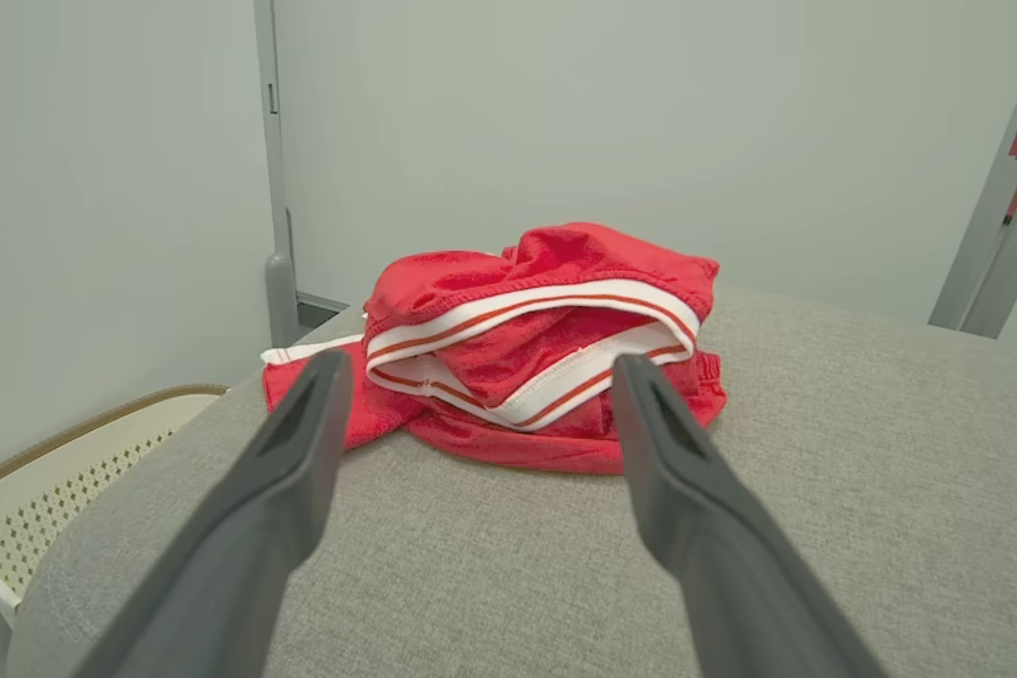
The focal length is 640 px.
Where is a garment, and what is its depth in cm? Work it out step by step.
Position in the image: (535, 344)
Opposite edges: (491, 463), (501, 253)
Span in the image = sqrt((501 - 491)^2 + (463 - 253)^2) = 210 px
Physical span: about 11.0 cm
Distance from the camera = focal length * physical span / span in the image = 640 * 11.0 / 210 = 33.5 cm
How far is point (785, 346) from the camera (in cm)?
44.1
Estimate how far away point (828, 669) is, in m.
0.057
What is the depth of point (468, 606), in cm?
26.0
